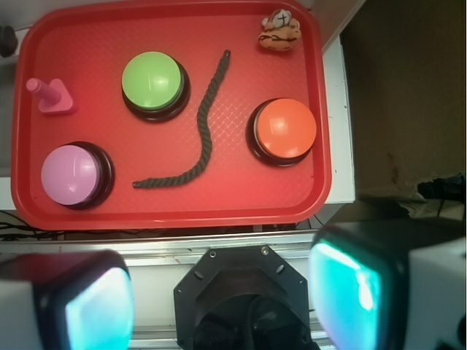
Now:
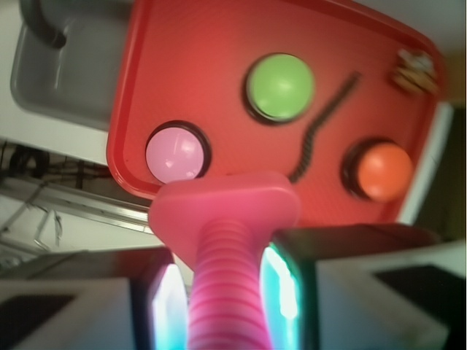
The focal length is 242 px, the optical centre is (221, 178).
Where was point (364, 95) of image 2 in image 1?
[242, 68]
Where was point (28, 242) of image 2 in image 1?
out of view
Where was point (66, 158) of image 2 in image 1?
out of view
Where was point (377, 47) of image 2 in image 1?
[238, 25]
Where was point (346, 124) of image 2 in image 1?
[234, 99]
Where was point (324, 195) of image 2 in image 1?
[241, 175]
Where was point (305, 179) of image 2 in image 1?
[214, 164]
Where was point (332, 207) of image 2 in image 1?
[254, 184]
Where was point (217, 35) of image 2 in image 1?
[92, 61]
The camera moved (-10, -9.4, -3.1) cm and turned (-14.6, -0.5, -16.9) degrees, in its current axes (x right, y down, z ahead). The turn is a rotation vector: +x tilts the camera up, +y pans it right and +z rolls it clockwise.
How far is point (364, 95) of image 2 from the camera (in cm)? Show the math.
In image 1: (242, 68)
Lens distortion: too large to triangulate
Depth by eye ≈ 29.3 cm
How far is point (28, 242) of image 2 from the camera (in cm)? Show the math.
In image 1: out of view, so can't triangulate
Depth by eye ≈ 35.1 cm
